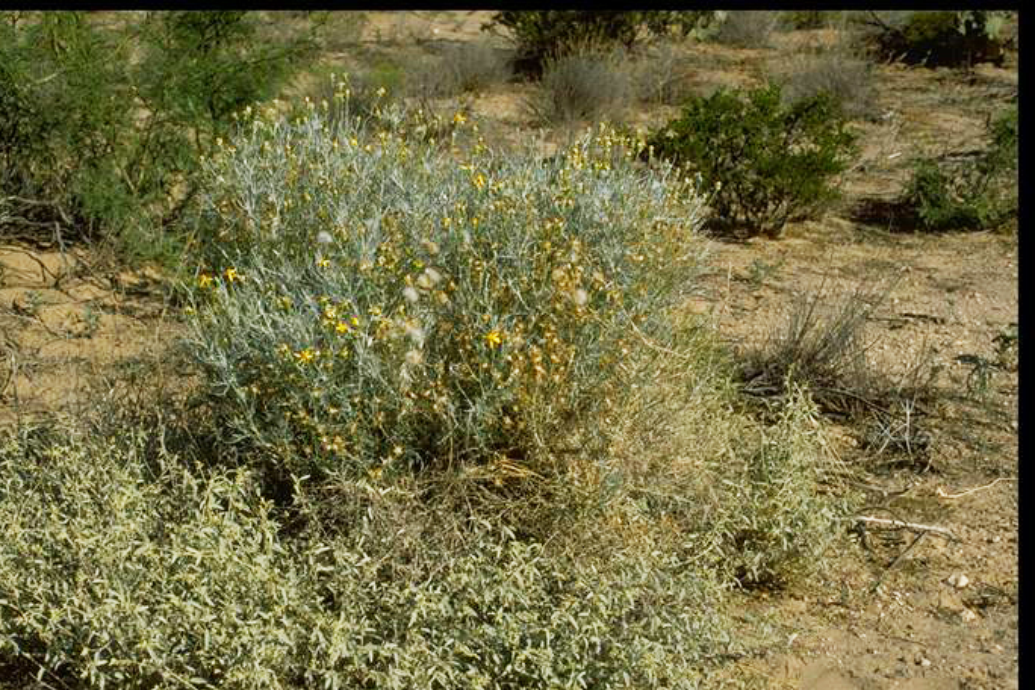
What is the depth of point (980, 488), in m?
3.929
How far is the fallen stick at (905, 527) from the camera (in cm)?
371.3
